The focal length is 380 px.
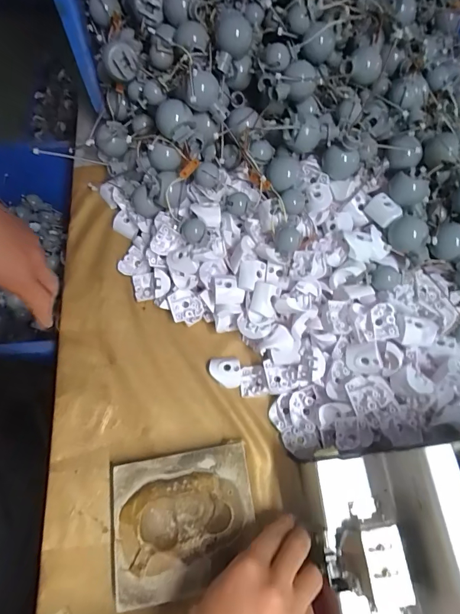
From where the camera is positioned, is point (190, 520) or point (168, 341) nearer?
point (190, 520)

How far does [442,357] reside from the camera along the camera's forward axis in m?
0.365

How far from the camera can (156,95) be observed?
15.80 inches

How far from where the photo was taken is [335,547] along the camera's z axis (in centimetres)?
28.1

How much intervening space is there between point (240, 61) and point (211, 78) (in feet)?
0.194

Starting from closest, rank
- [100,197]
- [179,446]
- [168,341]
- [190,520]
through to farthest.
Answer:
[190,520], [179,446], [168,341], [100,197]

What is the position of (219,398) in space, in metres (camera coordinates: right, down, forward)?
(-0.010, 0.092, 0.393)

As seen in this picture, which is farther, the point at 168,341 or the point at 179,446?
the point at 168,341

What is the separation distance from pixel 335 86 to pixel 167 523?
0.461 m

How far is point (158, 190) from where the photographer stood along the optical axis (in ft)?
1.306

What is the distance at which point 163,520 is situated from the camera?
337mm

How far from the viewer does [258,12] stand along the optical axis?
1.417ft

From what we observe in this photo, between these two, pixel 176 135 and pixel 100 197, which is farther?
pixel 100 197

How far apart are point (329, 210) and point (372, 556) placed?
0.293 meters

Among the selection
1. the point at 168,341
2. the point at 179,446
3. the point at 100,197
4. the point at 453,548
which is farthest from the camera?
the point at 100,197

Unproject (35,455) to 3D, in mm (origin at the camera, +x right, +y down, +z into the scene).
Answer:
(-211, 162, 439)

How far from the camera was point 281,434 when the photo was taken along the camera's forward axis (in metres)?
0.371

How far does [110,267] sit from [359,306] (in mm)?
284

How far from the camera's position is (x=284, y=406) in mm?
382

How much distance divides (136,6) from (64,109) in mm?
1089

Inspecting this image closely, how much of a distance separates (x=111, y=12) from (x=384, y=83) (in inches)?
14.19

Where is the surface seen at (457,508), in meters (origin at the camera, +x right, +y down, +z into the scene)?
(0.139, 0.122, 0.227)

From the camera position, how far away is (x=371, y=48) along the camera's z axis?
0.409 m
